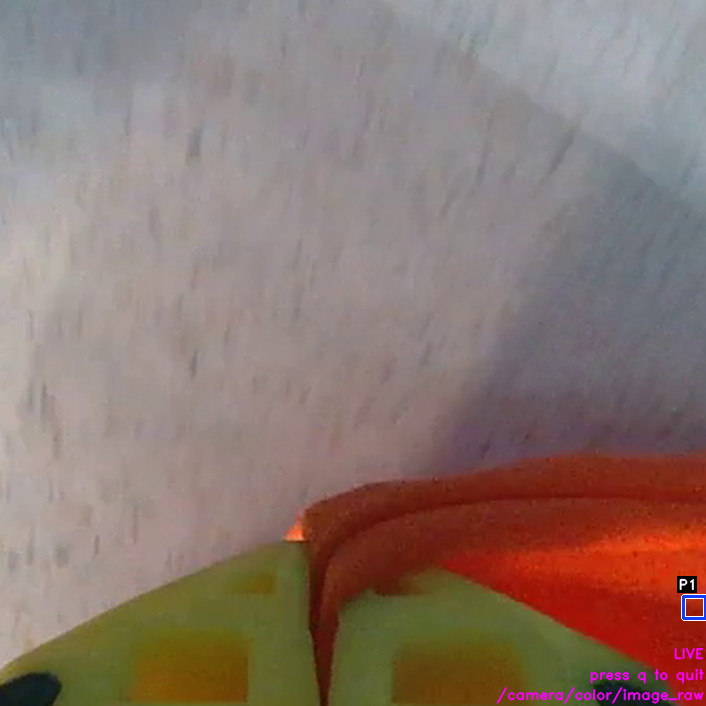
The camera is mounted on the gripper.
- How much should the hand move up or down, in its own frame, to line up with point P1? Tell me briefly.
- Offset is 7.8 centimeters down.
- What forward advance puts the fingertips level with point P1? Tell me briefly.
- 6.9 centimeters ahead.
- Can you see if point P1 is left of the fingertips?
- no
